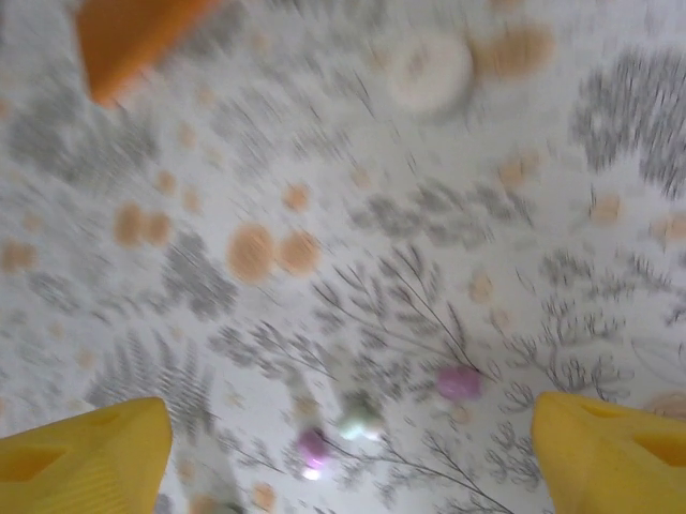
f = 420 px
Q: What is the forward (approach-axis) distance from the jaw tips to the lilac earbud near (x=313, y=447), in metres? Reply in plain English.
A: Still 0.108 meters.
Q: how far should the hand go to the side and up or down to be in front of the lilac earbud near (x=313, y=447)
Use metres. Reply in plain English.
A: Move the gripper 0.020 meters to the left and 0.136 meters down.
